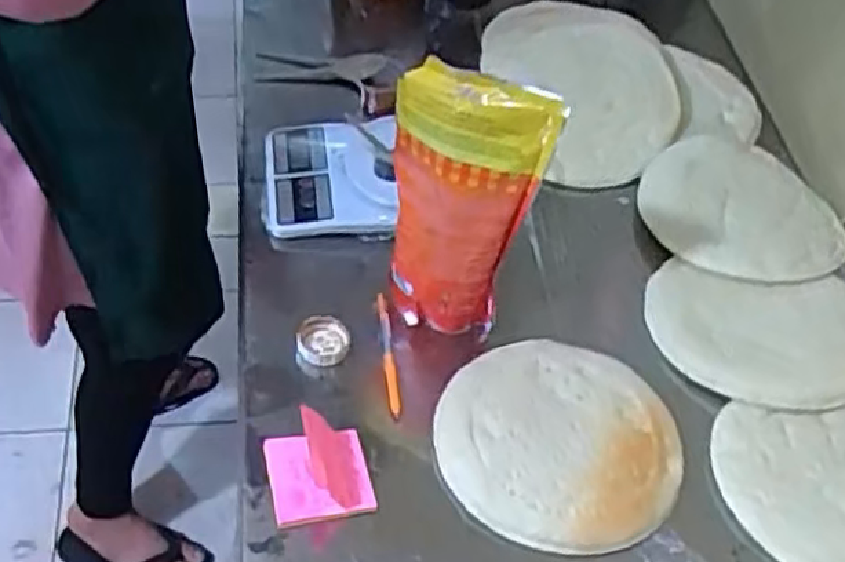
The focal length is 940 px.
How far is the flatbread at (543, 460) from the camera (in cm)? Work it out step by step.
Edge pixels: (432, 448), (681, 448)
True size ≈ 20.3 cm
Size in pixels = 681 − 432 = 249 px
Depth = focal length × true size / size in pixels = 940 × 20.3 / 249 = 76.6 cm
